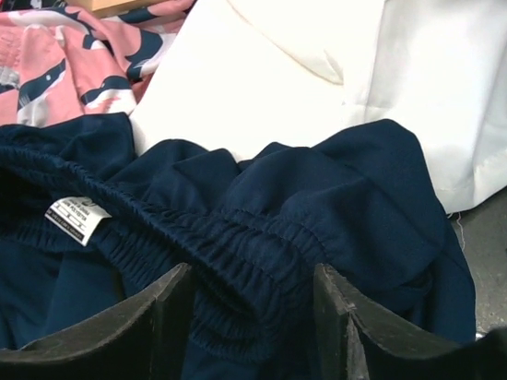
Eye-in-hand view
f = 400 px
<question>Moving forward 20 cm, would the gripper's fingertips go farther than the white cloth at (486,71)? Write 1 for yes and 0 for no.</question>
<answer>1</answer>
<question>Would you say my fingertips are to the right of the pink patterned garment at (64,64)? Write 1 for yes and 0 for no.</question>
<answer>1</answer>
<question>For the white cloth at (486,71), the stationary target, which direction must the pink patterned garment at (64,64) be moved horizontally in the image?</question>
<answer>right</answer>
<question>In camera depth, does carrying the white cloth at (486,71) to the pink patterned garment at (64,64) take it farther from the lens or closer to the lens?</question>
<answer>farther</answer>
